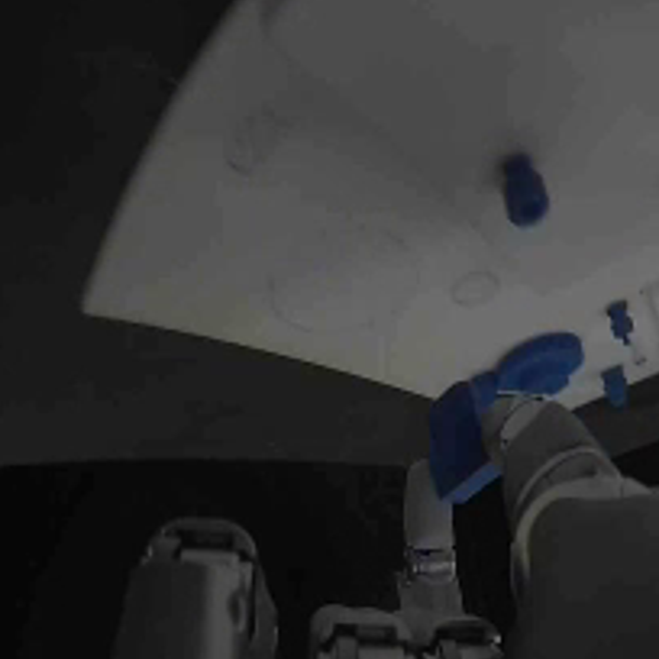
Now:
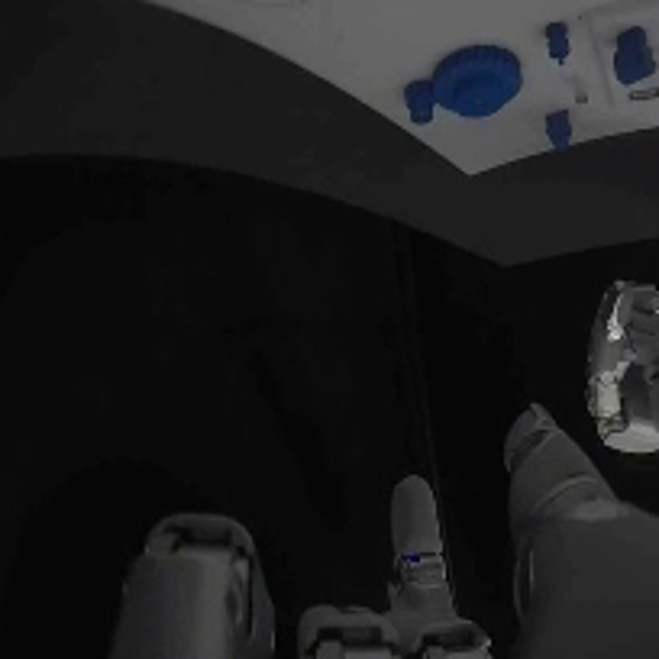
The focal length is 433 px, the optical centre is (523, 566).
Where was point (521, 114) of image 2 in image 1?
[579, 379]
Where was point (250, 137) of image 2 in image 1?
[313, 436]
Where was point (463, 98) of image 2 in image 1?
[530, 386]
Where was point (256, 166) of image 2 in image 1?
[319, 456]
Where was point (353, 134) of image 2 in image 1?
[415, 420]
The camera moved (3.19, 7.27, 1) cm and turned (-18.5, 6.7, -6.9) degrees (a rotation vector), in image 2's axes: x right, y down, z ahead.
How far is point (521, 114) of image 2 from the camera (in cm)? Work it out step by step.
Match in image 1: (579, 379)
Lens distortion: too large to triangulate
Depth by eye ≈ 28.5 cm
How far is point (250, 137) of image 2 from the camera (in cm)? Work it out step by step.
Match in image 1: (313, 436)
Lens distortion: too large to triangulate
Depth by eye ≈ 22.3 cm
